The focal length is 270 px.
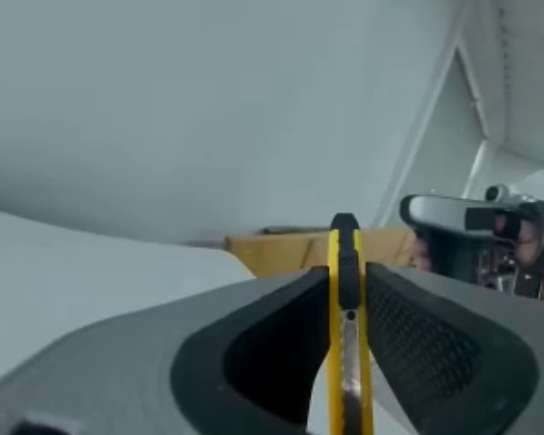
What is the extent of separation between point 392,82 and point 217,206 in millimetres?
923

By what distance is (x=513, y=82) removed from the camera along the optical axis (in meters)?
1.872

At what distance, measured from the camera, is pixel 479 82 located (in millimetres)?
1962

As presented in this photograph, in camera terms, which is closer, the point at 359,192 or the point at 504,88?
the point at 359,192

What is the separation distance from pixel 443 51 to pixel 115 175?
1.718 meters

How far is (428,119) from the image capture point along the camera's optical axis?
1.392 meters

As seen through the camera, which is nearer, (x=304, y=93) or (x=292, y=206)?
(x=304, y=93)

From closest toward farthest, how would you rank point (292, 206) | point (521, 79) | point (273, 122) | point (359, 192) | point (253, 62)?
point (253, 62)
point (273, 122)
point (292, 206)
point (359, 192)
point (521, 79)

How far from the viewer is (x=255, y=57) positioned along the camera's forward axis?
0.631 metres

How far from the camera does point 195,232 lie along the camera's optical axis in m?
0.824

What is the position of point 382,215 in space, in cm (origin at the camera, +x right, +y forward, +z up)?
(65.4, 158.2, -1.1)

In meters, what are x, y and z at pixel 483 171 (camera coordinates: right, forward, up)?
(3.294, 3.524, 0.539)

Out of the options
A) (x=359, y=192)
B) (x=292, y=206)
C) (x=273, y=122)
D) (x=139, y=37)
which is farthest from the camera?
(x=359, y=192)

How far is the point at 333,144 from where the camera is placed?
1016 mm

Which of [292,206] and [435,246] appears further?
[292,206]

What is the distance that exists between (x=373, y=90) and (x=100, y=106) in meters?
0.969

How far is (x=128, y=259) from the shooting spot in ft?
1.788

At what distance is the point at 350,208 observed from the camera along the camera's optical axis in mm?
1356

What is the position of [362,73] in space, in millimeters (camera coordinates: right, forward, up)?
(336, 902, 539)

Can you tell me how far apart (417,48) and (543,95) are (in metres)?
2.145

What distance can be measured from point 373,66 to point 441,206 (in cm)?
96.1

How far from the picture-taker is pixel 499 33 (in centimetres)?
136.4

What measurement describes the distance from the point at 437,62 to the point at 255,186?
4.342 ft
